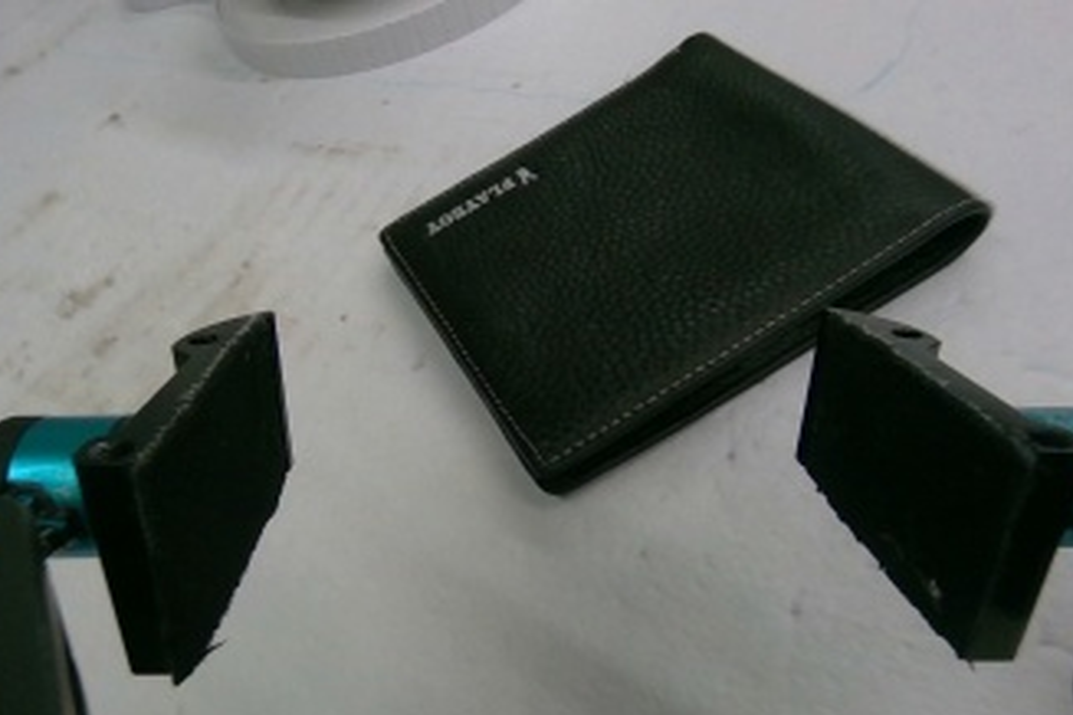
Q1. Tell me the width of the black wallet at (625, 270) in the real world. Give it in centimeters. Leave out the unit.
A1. 10.6

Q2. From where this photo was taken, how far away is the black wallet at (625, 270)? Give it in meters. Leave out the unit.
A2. 0.161

